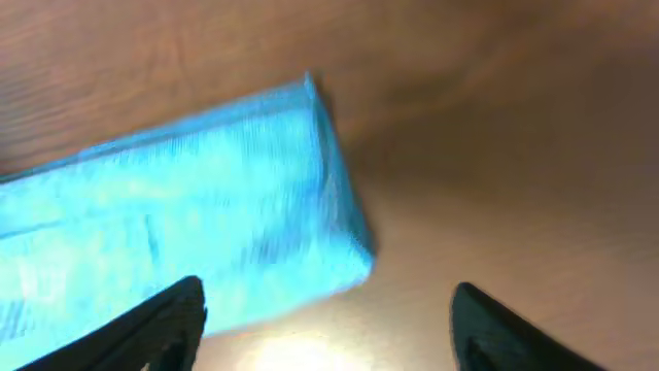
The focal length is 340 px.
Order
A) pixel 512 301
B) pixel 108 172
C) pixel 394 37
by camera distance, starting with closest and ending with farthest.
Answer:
pixel 512 301 → pixel 394 37 → pixel 108 172

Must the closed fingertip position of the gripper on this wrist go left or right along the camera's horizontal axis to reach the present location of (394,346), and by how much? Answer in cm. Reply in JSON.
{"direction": "right", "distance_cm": 3.8}

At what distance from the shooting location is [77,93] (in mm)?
239

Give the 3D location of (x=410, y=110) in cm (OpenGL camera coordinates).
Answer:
(4.9, 4.3, -19.5)

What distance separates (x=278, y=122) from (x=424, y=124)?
87mm

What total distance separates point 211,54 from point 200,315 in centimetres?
18.4

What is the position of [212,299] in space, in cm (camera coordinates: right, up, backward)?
(-6.8, -6.9, -19.9)

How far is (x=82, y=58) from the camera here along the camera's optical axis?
9.51 inches

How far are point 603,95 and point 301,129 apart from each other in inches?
6.56

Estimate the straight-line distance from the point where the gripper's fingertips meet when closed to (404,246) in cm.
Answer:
10.2

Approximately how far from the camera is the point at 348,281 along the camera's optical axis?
189 mm

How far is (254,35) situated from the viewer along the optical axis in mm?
219

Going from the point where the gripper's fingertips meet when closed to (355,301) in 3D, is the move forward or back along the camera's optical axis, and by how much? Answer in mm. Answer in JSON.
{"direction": "forward", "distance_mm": 93}

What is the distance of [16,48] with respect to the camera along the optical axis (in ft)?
0.831

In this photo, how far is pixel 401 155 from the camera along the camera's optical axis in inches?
7.60

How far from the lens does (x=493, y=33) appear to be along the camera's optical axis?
19.2 centimetres

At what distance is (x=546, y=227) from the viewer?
0.575 ft

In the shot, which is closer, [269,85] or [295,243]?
[295,243]

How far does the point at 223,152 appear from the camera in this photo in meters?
0.211

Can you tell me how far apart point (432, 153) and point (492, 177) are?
1.36 inches

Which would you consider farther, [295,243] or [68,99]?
[68,99]

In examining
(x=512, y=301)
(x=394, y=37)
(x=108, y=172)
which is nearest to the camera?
(x=512, y=301)

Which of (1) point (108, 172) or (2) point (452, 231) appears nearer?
(2) point (452, 231)

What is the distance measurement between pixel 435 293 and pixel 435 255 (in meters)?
0.020

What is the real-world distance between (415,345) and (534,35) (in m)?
0.186

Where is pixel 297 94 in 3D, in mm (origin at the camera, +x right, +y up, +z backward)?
(-18, 56, -207)

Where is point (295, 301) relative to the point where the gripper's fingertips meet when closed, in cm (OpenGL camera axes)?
(-1.8, -3.3, -9.7)
